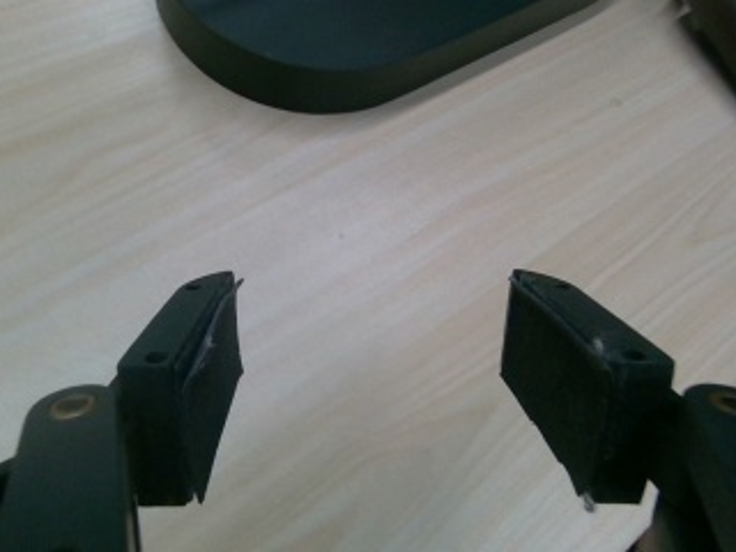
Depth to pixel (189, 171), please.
about 20.3 cm
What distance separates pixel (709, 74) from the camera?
about 30.0 cm
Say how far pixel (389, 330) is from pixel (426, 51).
about 12.1 cm
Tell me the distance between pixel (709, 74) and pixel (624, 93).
about 6.3 cm
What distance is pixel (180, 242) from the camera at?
about 19.3 cm
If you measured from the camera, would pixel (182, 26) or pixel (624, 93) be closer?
pixel (182, 26)
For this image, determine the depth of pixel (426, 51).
about 21.9 cm
